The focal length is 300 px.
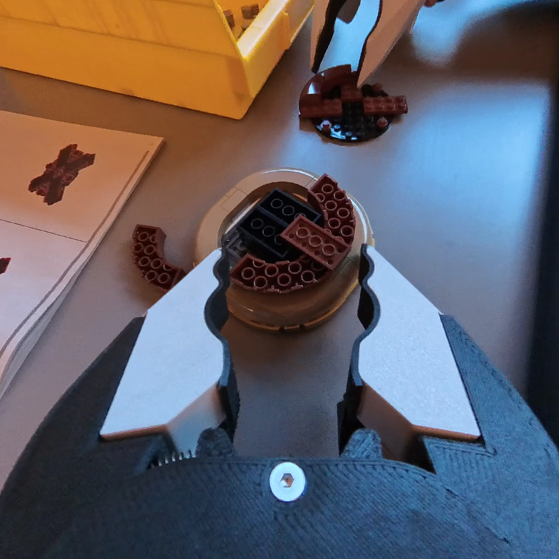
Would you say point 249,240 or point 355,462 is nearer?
point 355,462

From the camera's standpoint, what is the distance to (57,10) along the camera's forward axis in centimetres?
20.6

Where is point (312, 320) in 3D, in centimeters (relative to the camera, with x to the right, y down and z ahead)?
(1.8, 2.2, 15.4)

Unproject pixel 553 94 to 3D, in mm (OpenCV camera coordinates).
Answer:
(207, -138, 208)

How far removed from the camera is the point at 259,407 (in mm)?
147

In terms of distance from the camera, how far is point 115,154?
232 millimetres

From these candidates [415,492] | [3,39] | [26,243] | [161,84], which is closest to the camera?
[415,492]

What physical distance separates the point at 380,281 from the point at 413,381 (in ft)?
0.14

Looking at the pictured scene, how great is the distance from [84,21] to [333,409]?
0.951 ft

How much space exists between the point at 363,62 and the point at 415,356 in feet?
0.70

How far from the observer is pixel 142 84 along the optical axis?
240 mm

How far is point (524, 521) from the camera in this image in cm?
4.7

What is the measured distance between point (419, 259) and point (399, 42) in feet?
0.71

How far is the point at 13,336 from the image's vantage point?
172 mm

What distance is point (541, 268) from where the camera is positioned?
154 mm

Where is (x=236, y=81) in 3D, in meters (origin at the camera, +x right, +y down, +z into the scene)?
(-0.028, -0.133, 0.200)

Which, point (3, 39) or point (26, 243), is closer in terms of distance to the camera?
point (26, 243)

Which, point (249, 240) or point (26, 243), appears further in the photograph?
point (26, 243)

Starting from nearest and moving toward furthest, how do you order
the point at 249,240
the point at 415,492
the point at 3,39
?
the point at 415,492 < the point at 249,240 < the point at 3,39

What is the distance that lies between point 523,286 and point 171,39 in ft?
0.84

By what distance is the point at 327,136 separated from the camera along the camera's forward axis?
217mm

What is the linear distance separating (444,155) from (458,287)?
0.328 feet

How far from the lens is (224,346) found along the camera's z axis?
0.08 meters
